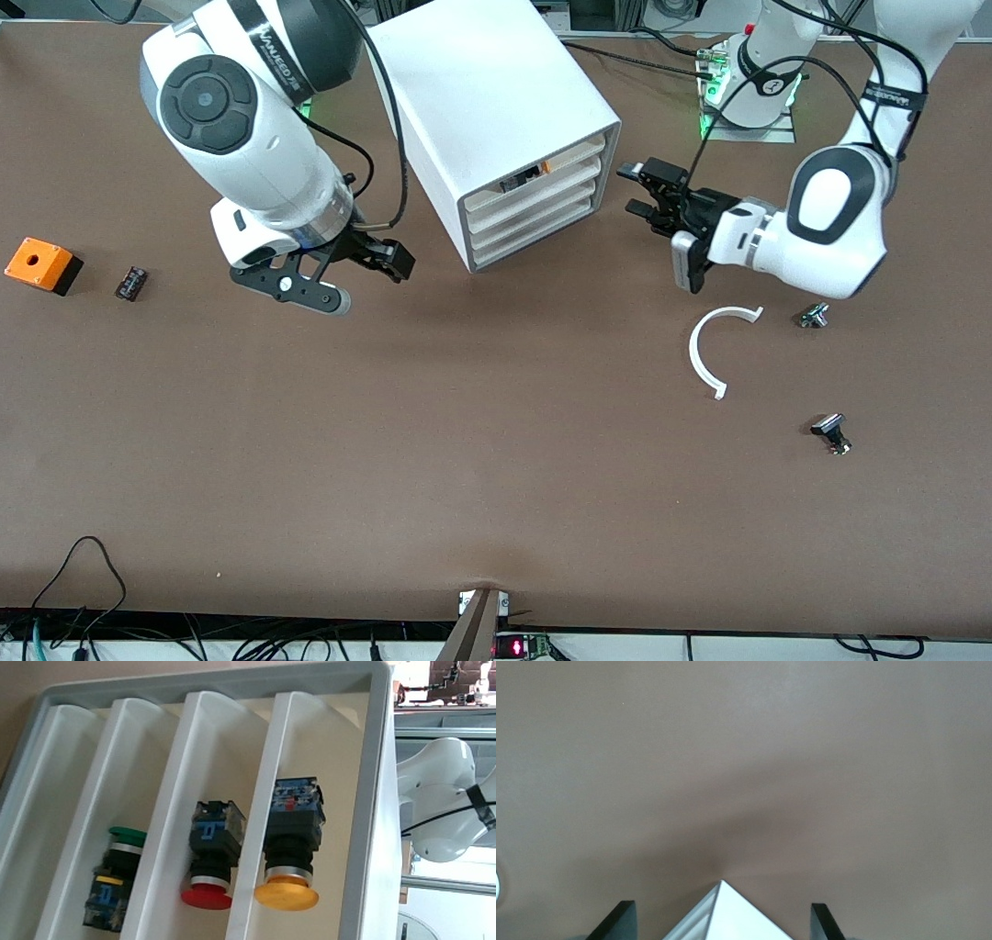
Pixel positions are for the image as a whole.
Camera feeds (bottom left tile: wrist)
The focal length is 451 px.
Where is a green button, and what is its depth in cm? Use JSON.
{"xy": [113, 882], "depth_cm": 32.3}
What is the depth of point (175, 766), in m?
0.300
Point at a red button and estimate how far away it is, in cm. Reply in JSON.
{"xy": [209, 863], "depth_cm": 31.9}
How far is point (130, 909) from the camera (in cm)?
27.1
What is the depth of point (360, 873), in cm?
24.0
